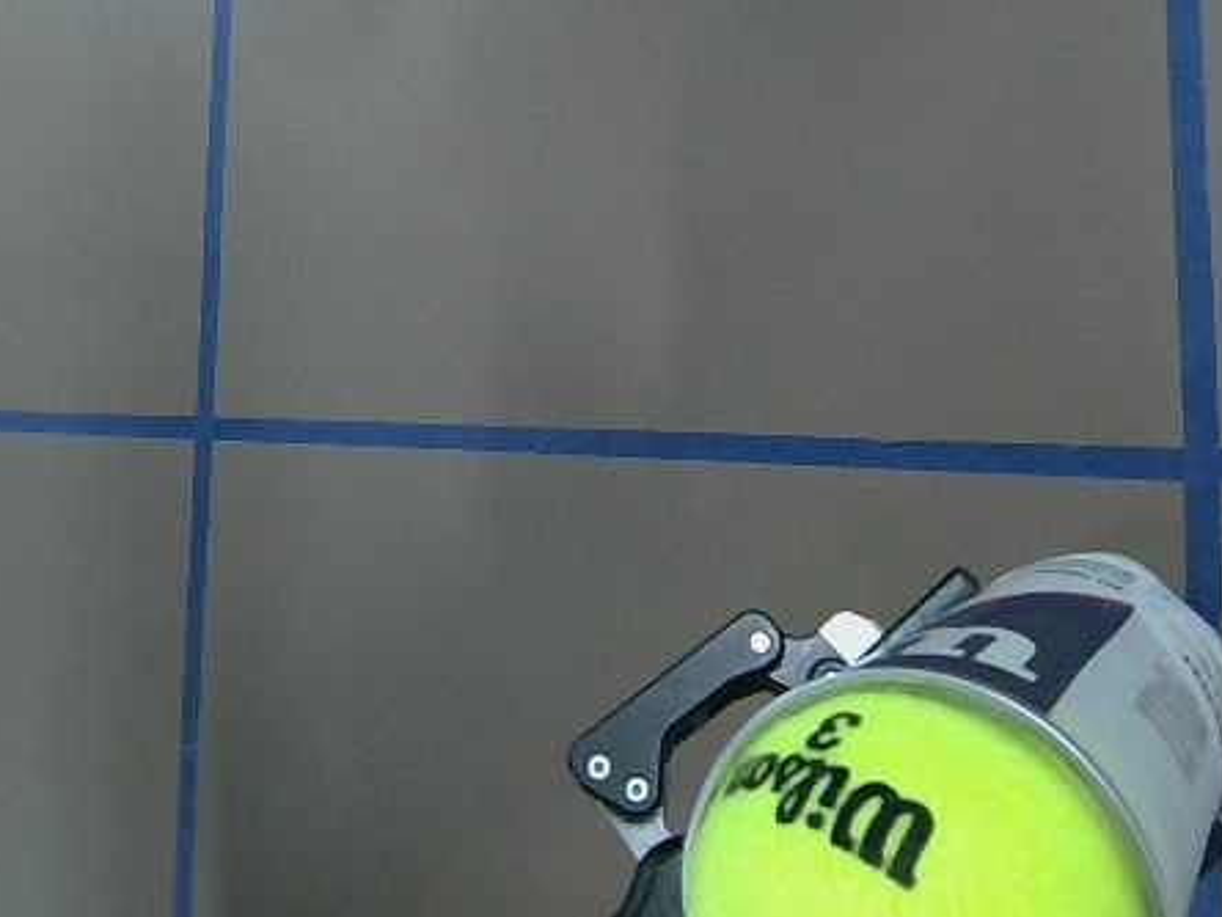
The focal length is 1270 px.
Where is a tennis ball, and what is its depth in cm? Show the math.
Pixel: (873, 821)
Opposite edges: (694, 816), (1113, 816)
Apparent size = 1113 - 694 = 419 px
Actual size ≈ 6.1 cm
Depth = focal length · actual size / apparent size = 1270 · 6.1 / 419 = 18.5 cm
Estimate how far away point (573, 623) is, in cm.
47.3
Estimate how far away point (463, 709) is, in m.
0.492
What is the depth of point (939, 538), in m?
0.415
